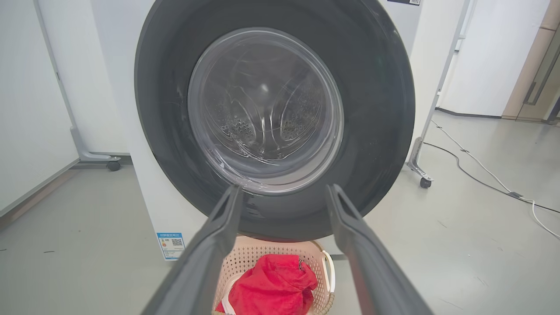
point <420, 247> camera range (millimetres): 737
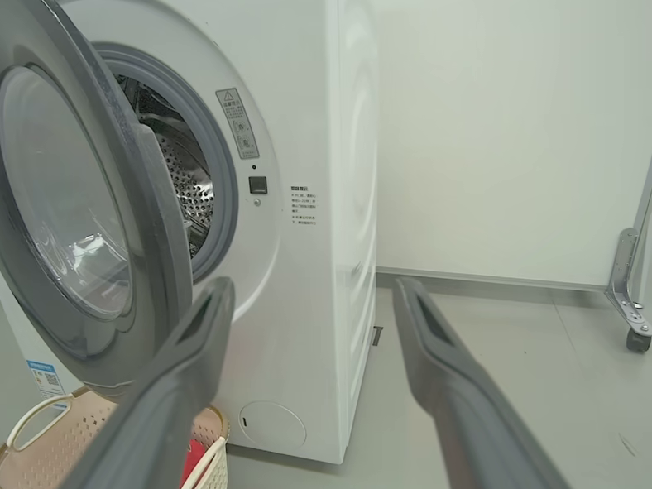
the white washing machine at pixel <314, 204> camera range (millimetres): 411
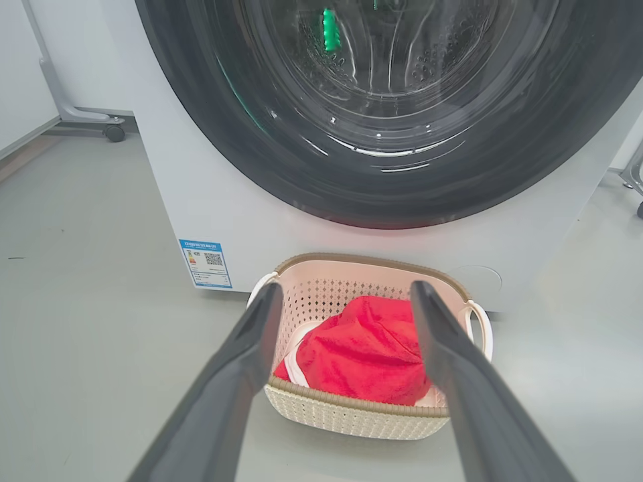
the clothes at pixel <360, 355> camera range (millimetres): 382
